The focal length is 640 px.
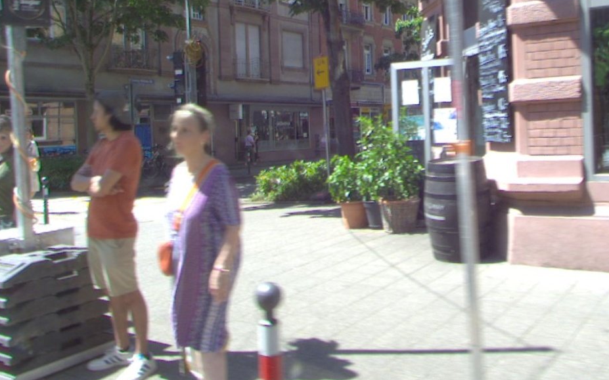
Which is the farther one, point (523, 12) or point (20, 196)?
point (523, 12)

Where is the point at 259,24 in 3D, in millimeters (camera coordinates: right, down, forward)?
(-2332, -8624, 34979)

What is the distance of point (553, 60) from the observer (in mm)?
5618

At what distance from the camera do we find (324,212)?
11.1 meters

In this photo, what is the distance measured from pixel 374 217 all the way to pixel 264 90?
27.8m

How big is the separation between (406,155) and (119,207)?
15.8 ft

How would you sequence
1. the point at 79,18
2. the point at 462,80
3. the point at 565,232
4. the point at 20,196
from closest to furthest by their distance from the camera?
the point at 20,196 < the point at 565,232 < the point at 462,80 < the point at 79,18

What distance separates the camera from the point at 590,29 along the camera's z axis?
6004mm

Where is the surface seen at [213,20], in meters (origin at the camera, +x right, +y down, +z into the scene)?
(-4.45, -8.14, 32.45)

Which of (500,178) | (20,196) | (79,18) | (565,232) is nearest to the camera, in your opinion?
(20,196)

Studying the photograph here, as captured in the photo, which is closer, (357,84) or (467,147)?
(467,147)

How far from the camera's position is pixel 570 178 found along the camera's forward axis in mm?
5636

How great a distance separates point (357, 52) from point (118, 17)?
21009 millimetres

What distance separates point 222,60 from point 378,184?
85.3 feet

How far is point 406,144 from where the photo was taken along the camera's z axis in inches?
327

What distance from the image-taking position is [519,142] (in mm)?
5914

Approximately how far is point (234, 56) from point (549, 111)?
29.1 m

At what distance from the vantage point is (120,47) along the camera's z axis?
28138 mm

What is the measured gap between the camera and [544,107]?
5727mm

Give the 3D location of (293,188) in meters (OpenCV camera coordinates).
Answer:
(-0.21, -0.05, 14.94)

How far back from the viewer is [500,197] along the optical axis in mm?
6070

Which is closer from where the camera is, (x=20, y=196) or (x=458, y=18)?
(x=20, y=196)

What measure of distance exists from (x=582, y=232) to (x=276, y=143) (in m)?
31.6
